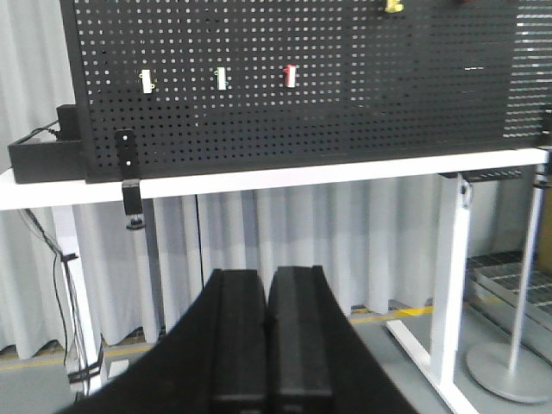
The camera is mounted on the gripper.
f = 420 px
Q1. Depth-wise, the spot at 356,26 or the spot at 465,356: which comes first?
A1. The spot at 356,26.

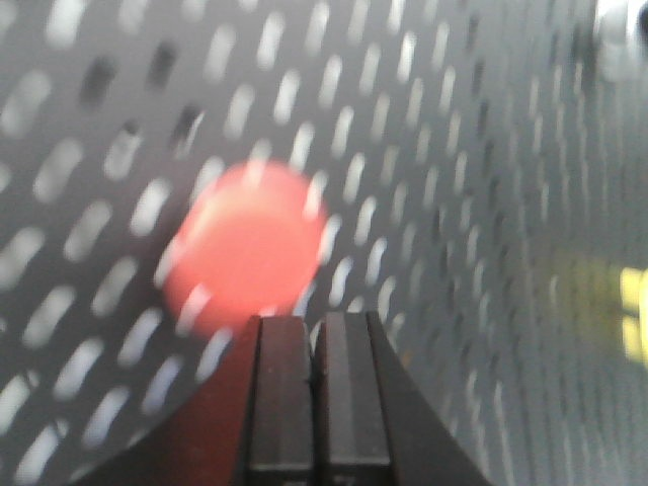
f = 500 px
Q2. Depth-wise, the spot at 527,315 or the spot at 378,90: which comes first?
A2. The spot at 378,90.

